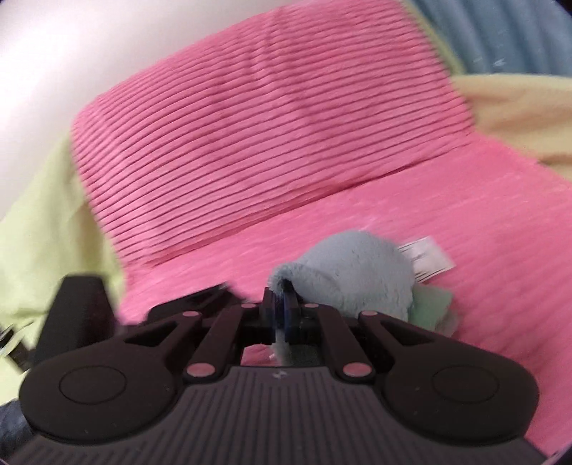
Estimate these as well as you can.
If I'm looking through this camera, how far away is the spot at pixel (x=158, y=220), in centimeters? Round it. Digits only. 47
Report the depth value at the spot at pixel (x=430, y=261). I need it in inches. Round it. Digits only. 10
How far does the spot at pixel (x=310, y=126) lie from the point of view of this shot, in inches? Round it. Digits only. 19
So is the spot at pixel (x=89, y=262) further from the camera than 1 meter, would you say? no
